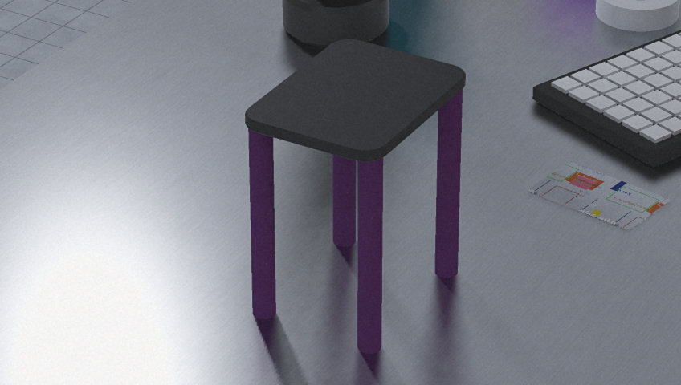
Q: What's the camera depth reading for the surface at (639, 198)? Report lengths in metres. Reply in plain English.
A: 1.73m, roughly.
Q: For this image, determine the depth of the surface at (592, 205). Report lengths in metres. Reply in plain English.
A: Around 1.72m.
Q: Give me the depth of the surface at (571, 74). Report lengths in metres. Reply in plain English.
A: Somewhere near 1.86m.
